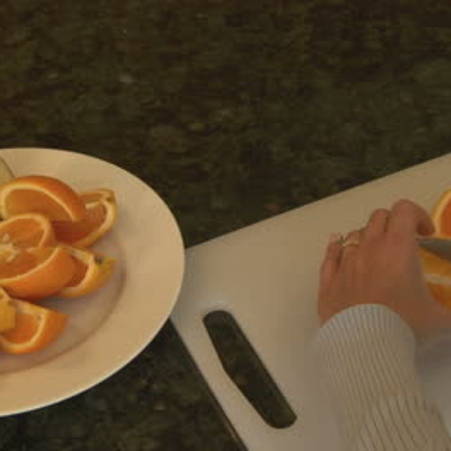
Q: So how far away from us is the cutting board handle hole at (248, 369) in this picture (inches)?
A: 35.0in from the camera.
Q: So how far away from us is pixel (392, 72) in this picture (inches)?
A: 42.8in from the camera.
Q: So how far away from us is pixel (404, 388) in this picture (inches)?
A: 32.0in from the camera.
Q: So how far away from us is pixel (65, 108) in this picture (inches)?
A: 41.1in from the camera.
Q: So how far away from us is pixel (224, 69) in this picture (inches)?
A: 42.7in from the camera.
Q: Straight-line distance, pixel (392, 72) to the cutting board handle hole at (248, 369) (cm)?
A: Straight line: 31.6cm.
